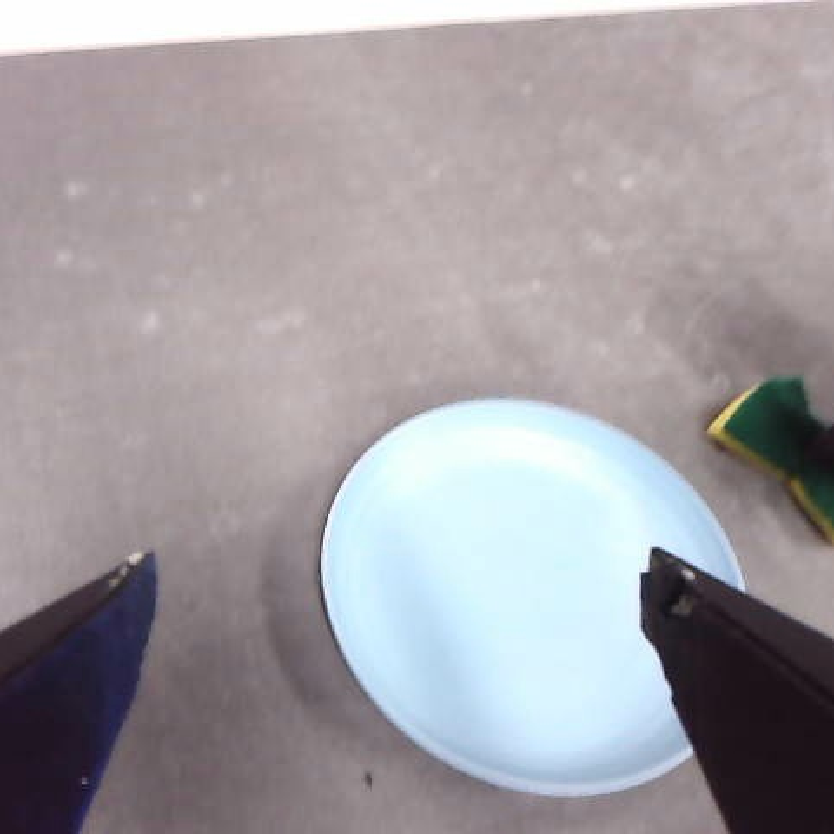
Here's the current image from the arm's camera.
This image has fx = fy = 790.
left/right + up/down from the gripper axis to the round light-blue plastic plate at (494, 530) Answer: right 48 mm and down 123 mm
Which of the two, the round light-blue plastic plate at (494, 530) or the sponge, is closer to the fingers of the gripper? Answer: round light-blue plastic plate
